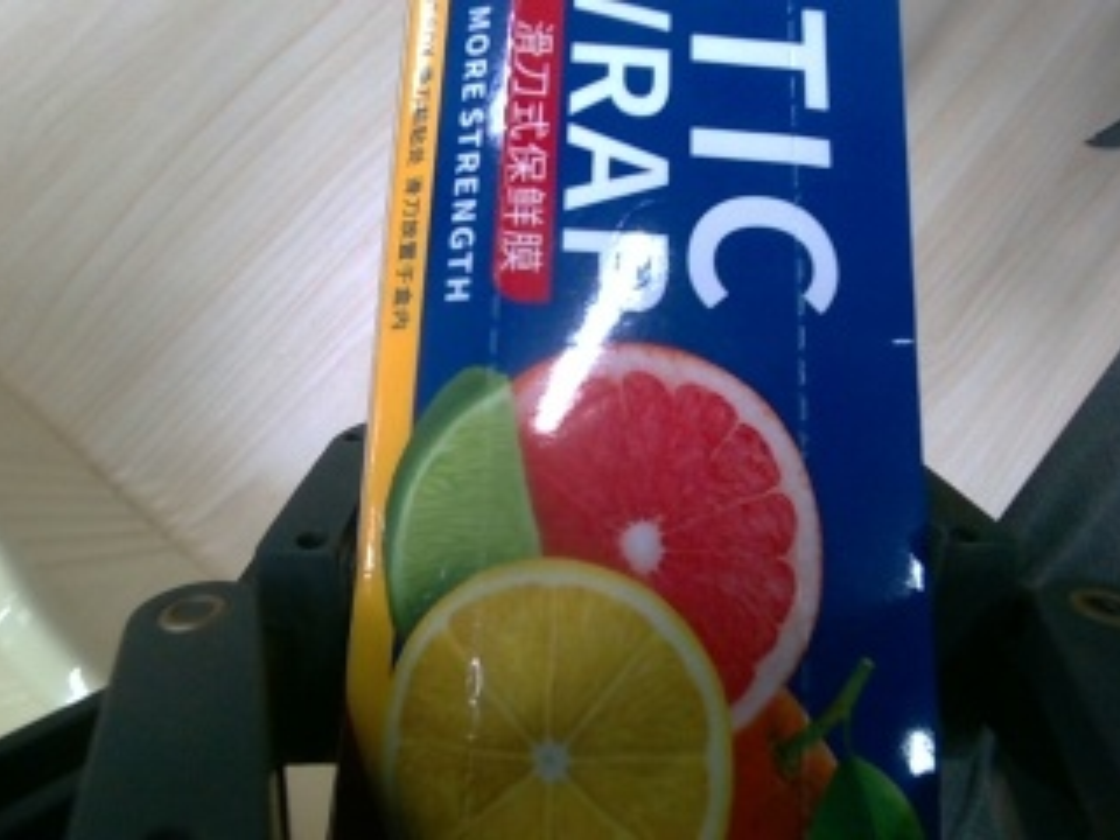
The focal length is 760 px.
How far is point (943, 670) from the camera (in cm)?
7.7
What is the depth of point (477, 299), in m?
0.08
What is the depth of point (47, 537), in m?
0.19
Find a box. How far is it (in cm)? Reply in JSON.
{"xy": [638, 645], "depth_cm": 7.0}
